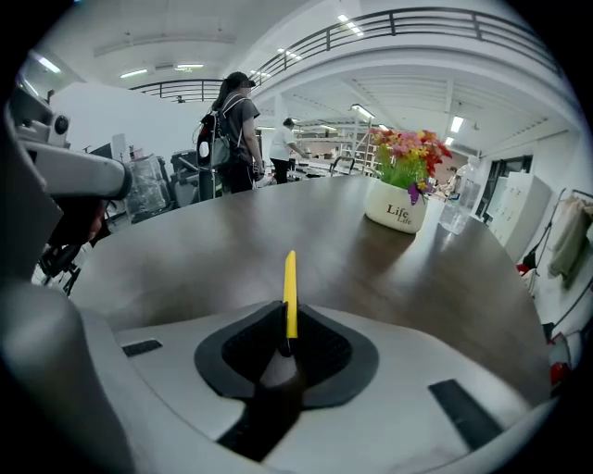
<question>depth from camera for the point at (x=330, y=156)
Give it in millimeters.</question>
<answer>It's about 2768 millimeters away.</answer>
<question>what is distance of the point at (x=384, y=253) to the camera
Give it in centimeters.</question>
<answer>Looks like 18.3 centimeters.</answer>
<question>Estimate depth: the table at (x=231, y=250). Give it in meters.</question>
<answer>Depth: 0.178 meters.</answer>
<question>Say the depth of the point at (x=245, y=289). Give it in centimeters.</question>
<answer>Depth: 13.1 centimeters.</answer>
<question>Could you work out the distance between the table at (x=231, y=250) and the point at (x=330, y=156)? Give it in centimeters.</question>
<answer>Roughly 324.2 centimeters in a straight line.</answer>
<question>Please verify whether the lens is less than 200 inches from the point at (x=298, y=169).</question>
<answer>yep</answer>
